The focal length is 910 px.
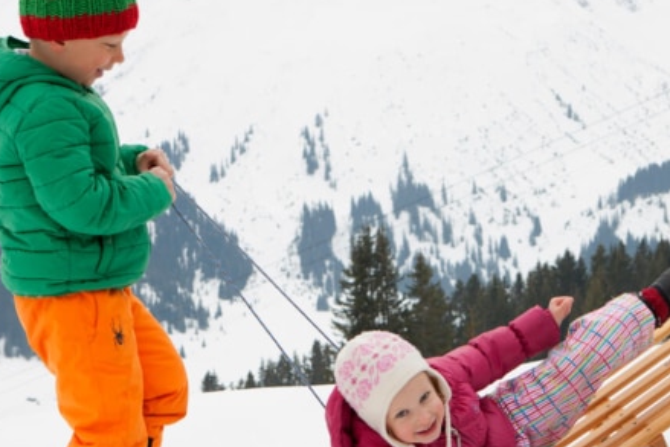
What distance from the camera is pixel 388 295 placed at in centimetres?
3564

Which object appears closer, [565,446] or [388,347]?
[388,347]

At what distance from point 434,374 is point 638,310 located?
3.53 feet

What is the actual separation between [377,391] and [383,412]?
8cm

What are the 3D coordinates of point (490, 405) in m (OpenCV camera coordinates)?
(0.63, 0.74, 3.65)

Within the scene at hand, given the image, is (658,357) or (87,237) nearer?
(87,237)

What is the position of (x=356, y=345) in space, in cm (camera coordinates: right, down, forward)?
(8, 44, 331)

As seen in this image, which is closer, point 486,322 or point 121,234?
point 121,234

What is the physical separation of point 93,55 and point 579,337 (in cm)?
220

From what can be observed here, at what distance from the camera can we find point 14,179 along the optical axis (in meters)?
3.11

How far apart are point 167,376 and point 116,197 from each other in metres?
0.80

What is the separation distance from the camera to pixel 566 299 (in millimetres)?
3657

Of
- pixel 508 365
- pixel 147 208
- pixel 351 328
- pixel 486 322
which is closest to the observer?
pixel 147 208

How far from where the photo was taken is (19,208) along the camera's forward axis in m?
3.11

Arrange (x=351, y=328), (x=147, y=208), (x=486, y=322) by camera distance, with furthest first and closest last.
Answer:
(x=486, y=322)
(x=351, y=328)
(x=147, y=208)

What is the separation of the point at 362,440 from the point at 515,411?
79 centimetres

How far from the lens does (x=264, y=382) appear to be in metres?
64.3

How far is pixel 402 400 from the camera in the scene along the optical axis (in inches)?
125

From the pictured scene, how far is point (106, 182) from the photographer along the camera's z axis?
307 cm

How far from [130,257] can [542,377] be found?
176 centimetres

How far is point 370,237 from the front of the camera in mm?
36396

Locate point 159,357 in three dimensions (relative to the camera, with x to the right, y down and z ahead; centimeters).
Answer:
(-66, 51, 350)

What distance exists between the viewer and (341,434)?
10.9 feet
